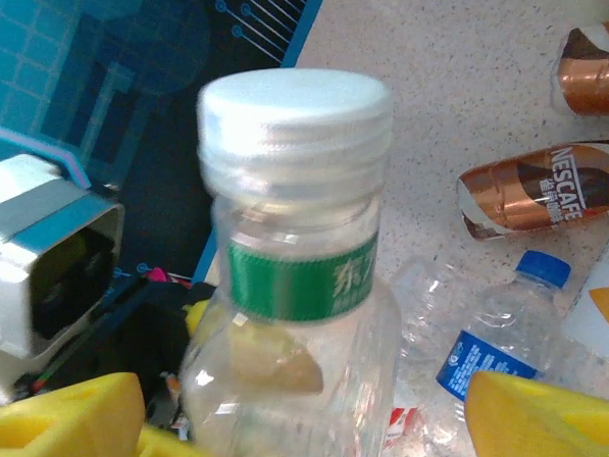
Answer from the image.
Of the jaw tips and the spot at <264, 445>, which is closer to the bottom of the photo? The spot at <264, 445>
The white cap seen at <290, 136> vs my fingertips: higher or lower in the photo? Higher
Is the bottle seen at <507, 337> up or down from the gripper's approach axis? Down
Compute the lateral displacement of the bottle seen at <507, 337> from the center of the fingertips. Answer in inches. Right: 5.2in
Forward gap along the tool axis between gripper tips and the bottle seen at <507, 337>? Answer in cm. 13.5cm
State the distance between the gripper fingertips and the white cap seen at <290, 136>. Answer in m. 0.058m
